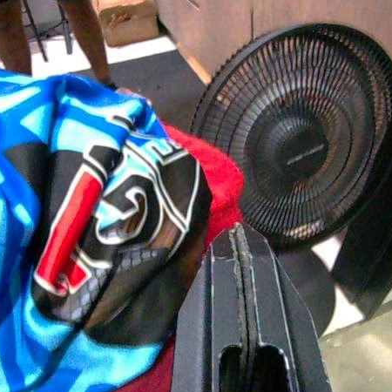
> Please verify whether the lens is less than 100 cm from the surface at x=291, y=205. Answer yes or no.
Yes.
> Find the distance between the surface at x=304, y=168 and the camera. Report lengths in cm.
About 51.0 cm.
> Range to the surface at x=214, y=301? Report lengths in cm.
About 7.6 cm.
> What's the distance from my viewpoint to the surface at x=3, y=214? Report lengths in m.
About 0.127 m.
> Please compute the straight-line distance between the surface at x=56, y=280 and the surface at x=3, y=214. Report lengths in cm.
About 3.2 cm.
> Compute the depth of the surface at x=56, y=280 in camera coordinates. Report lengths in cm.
About 13.6 cm.
